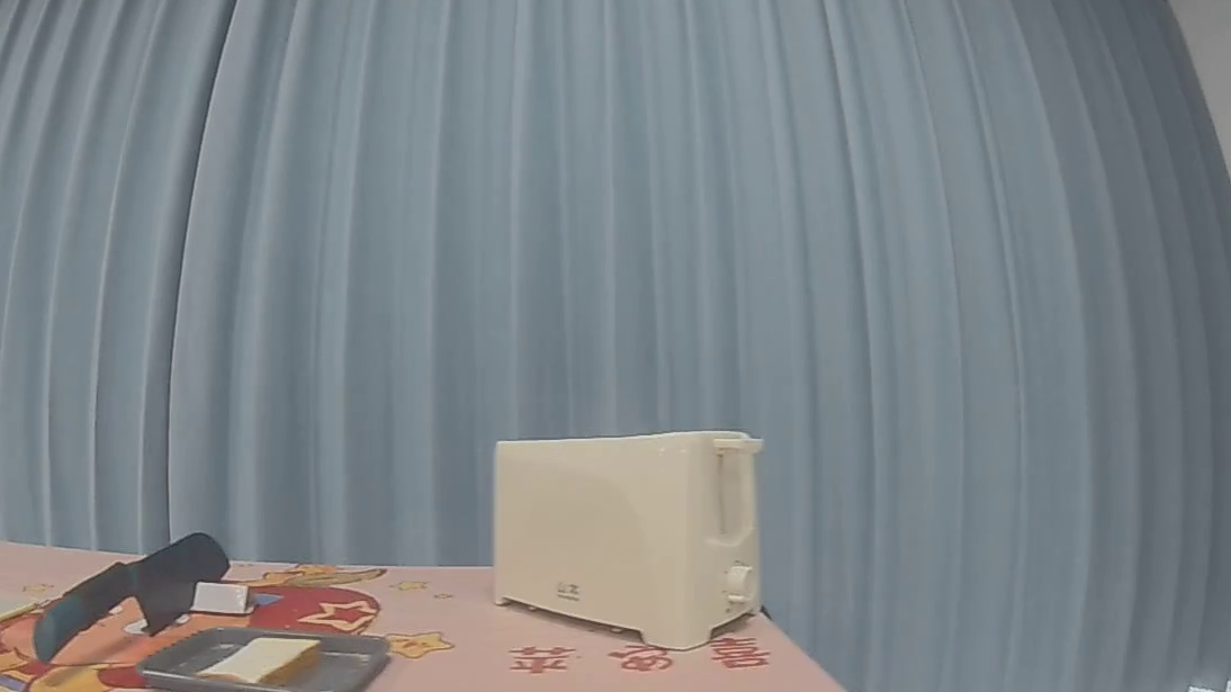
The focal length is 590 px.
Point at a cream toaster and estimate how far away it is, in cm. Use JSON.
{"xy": [611, 531], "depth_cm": 45.0}
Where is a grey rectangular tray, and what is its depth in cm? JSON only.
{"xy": [349, 664], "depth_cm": 37.5}
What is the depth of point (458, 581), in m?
0.643
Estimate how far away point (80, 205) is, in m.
1.246
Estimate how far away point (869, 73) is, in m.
1.260
